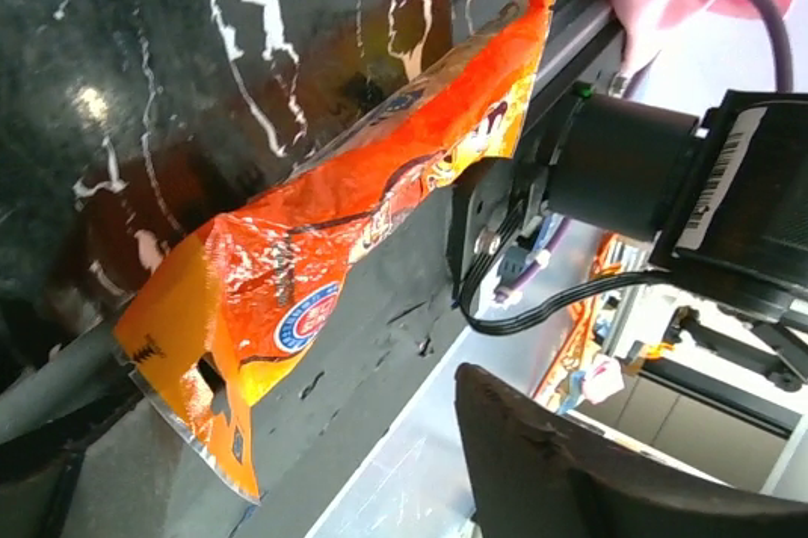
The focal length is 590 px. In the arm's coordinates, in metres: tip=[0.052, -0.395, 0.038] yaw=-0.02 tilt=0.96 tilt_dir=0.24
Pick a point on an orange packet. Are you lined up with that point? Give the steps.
Orange packet: pixel (242, 296)
Spot straight below the gripper: (244, 334)
Error right in the picture ~ -0.022 m
Error up in the picture ~ 0.036 m
Picture right, in the arm's axes = (cos(yaw), sin(yaw)) = (cos(-0.02), sin(-0.02)) = (1.000, -0.020)
Picture up, in the arm's axes = (-sin(yaw), cos(yaw)) = (0.020, 1.000)
Move = error right * picture right + error up * picture up = -0.022 * (1.000, -0.020) + 0.036 * (0.020, 1.000) = (-0.021, 0.036) m
Goal = tip + move = (0.052, -0.395) + (-0.021, 0.036) = (0.031, -0.359) m
Length of the move = sqrt((-0.021)**2 + 0.036**2) = 0.042 m
Lined up (within 0.02 m)? 0.042 >= 0.02, so no
